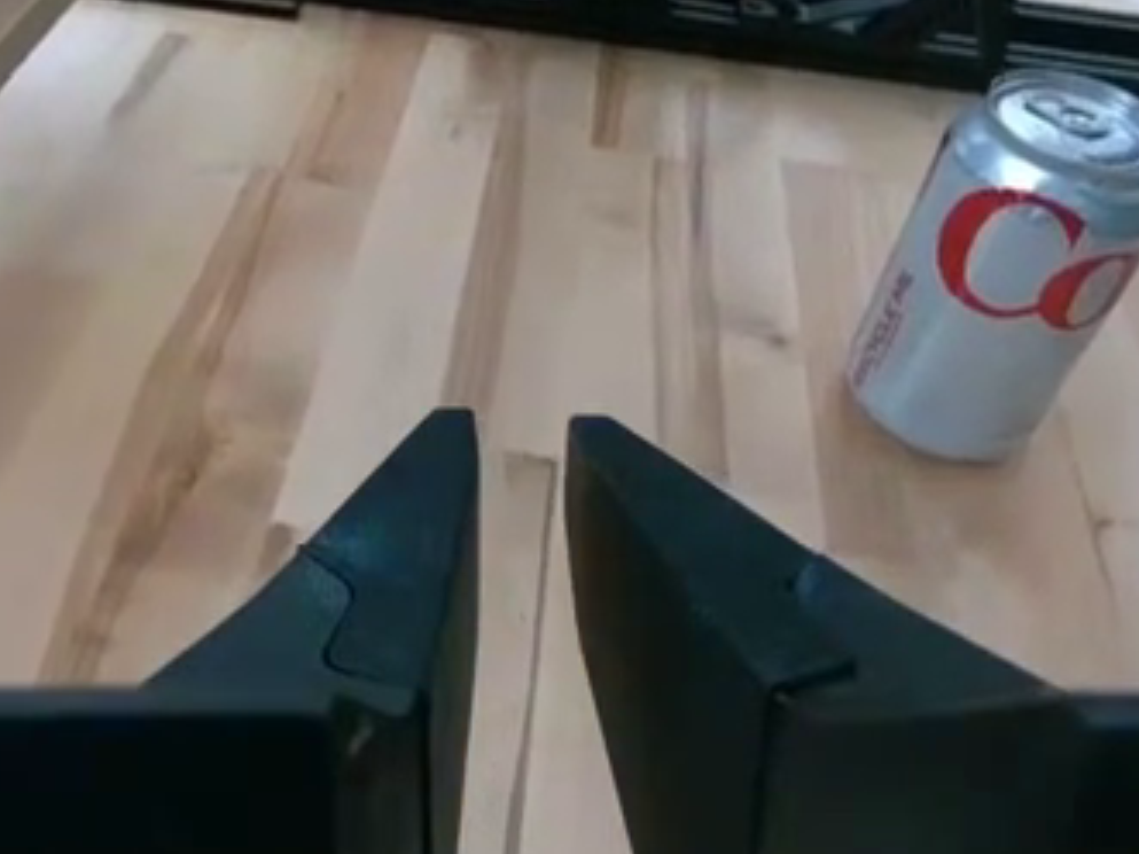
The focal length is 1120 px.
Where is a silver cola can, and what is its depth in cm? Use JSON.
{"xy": [1044, 208], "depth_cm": 31.3}
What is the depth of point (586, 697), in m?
0.31
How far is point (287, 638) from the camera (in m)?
0.06
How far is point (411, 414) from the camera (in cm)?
38.5
